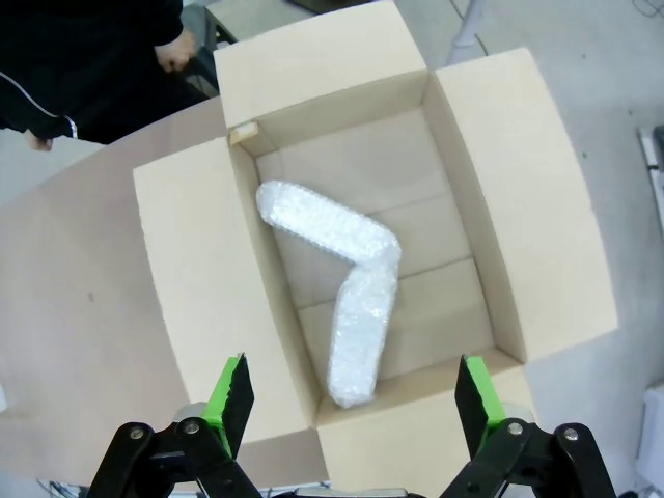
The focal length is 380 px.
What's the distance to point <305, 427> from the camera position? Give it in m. 0.385
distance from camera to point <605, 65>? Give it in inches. 48.3
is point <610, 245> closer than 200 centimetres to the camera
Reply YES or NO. YES
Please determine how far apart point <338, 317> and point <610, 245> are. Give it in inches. 55.7
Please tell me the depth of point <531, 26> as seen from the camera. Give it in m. 1.264
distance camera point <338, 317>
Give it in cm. 36.6
